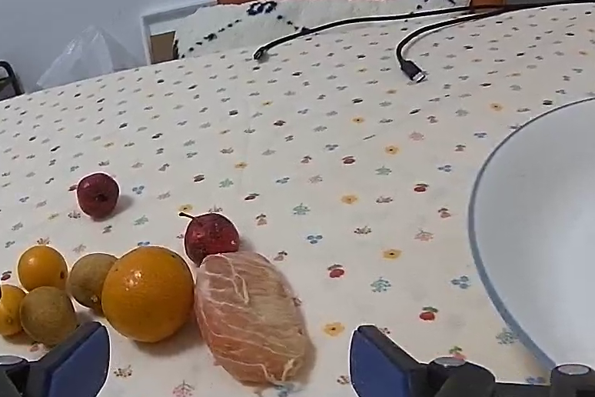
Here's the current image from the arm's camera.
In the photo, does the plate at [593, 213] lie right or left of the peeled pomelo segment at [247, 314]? right
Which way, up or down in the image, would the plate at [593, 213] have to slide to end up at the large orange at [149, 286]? down
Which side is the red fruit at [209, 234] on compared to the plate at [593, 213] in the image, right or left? left
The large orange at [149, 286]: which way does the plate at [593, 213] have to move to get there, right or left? left
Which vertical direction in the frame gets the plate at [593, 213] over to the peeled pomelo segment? down
